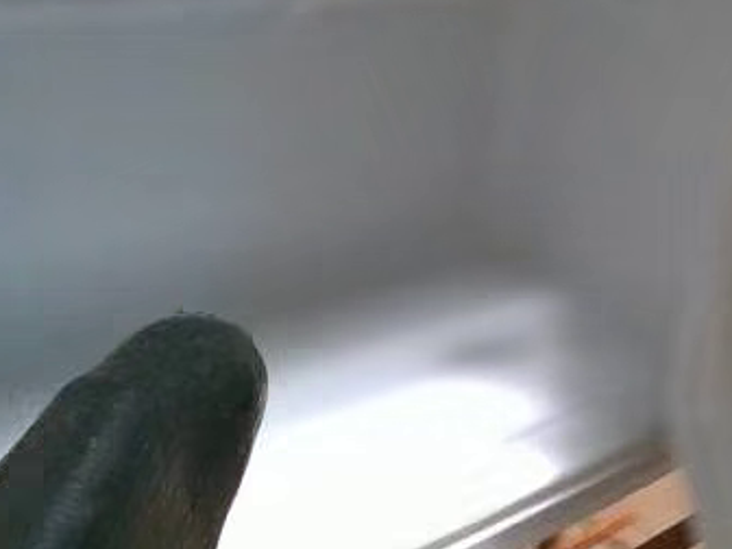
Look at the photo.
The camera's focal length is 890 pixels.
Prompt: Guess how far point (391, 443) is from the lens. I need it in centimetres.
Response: 38.8

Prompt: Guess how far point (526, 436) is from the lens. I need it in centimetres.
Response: 39.5

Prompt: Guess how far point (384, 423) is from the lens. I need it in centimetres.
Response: 39.7

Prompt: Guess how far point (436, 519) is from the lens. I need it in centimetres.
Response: 35.1

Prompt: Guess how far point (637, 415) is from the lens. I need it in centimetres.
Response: 41.0

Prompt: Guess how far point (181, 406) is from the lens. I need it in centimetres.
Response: 8.0

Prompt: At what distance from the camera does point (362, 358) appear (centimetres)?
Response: 43.6

